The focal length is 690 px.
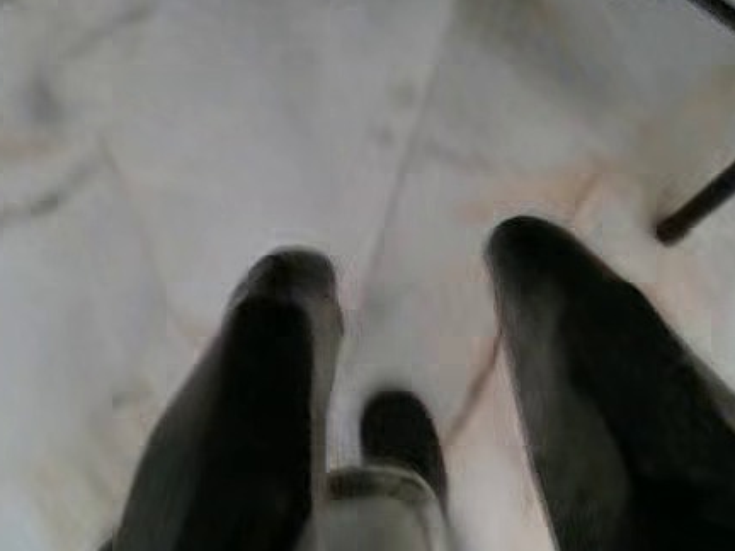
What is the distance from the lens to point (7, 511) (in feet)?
2.109

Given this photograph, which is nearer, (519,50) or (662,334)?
(662,334)

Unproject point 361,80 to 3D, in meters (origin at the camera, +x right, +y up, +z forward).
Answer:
(-0.006, 0.189, 0.658)

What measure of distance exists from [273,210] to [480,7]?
279mm

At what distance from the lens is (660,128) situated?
629 millimetres

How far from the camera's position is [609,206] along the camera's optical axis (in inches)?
24.68

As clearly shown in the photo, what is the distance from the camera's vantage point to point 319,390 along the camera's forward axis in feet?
0.237

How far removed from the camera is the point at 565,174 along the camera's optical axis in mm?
633

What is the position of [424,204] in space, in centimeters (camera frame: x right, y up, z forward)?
(5.3, 6.7, 64.2)

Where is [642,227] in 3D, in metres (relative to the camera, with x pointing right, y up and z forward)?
(0.244, 0.044, 0.623)

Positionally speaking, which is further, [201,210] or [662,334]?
[201,210]

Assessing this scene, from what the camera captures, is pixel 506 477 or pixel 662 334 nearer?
pixel 662 334

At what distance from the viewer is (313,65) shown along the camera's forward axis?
2.176 feet

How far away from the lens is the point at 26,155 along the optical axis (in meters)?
0.688

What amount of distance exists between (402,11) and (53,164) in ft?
1.259

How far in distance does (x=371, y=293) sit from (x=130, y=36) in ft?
1.209

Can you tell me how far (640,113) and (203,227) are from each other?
420 mm

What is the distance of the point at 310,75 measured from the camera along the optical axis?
2.172ft

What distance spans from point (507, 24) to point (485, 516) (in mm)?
451

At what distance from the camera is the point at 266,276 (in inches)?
3.05

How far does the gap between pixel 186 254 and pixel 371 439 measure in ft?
0.807
